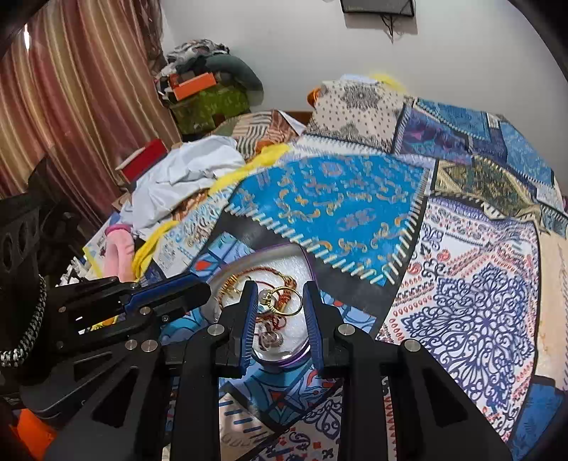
In camera coordinates, the tray near (x=284, y=358) has a depth of 12.7 cm.
A string stretched from pixel (x=366, y=75) to the tray near (x=284, y=358) would measure 143.7 cm.
Of the two, pixel (x=126, y=227) and pixel (x=251, y=111), the farther is pixel (x=251, y=111).
Pixel (x=198, y=89) sits 110.7 cm from the camera.
The scene depth at pixel (x=174, y=244) is 30.5 cm.
The z-distance from the camera to pixel (x=153, y=105) is 126.6 cm.
